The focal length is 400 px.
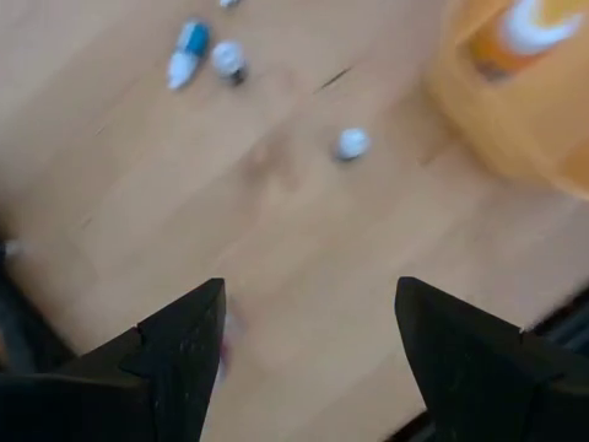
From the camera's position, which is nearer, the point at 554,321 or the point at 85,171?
the point at 85,171

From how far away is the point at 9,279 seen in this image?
283 millimetres

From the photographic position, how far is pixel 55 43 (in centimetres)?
28.5

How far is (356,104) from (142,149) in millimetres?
165

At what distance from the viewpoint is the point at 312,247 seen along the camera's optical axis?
308 millimetres

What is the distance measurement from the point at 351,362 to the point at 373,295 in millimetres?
56

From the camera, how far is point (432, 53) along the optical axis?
0.31m

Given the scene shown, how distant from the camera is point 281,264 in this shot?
30.7 cm

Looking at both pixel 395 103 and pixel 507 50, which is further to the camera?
pixel 395 103

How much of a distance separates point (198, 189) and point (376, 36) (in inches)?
6.98

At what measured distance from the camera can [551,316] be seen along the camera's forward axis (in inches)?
12.83

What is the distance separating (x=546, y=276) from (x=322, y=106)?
220mm

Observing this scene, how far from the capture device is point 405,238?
1.024ft

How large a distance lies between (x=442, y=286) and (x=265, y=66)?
8.49 inches

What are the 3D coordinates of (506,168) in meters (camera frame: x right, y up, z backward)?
(0.149, 0.037, -0.293)

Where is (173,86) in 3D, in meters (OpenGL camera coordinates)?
(-0.090, 0.100, -0.290)

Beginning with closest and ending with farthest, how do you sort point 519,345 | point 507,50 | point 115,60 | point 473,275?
1. point 519,345
2. point 507,50
3. point 115,60
4. point 473,275

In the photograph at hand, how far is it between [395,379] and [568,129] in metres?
0.23

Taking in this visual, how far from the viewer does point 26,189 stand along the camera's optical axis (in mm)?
287

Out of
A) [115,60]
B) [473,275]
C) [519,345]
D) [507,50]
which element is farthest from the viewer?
[473,275]

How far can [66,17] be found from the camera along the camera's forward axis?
28.5 centimetres

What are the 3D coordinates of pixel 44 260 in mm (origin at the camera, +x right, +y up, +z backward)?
(-193, -31, -291)
